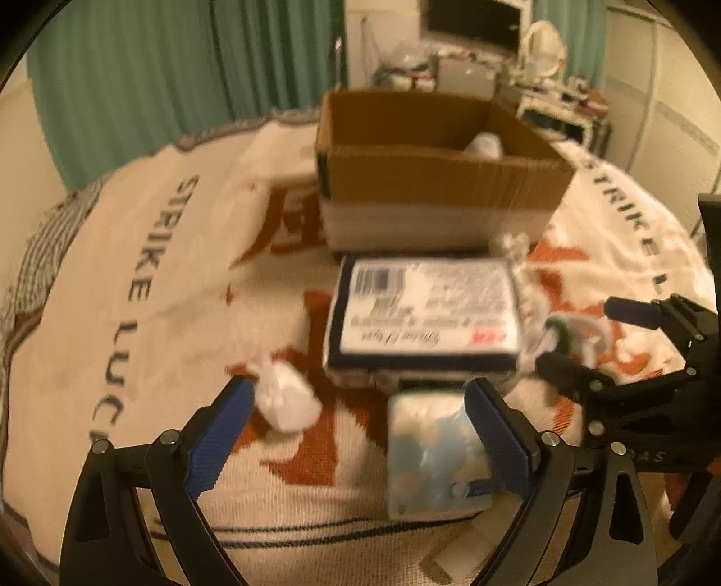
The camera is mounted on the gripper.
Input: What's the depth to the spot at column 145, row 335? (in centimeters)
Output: 22 centimeters from the camera.
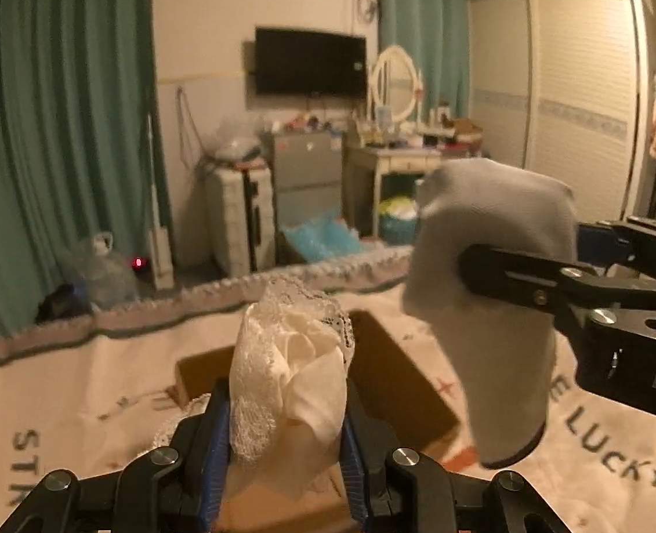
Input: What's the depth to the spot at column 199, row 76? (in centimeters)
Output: 170 centimeters from the camera.
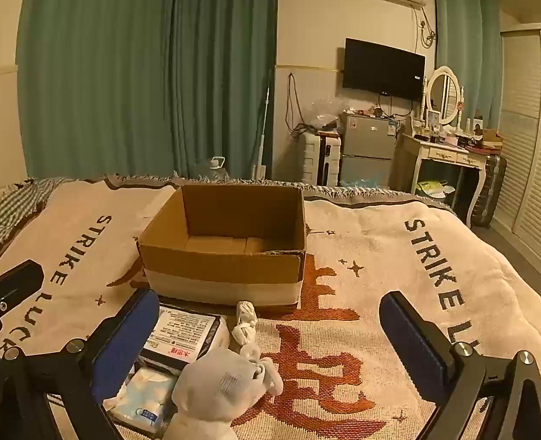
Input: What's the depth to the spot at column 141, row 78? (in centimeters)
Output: 152 centimeters from the camera.
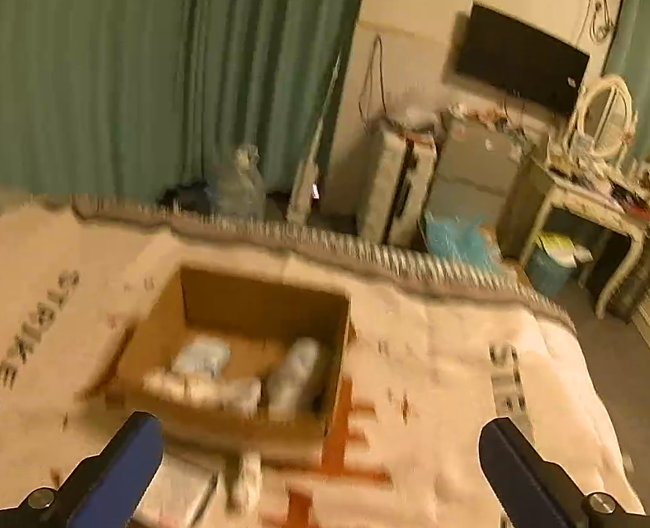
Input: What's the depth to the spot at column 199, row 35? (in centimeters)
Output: 183 centimeters from the camera.
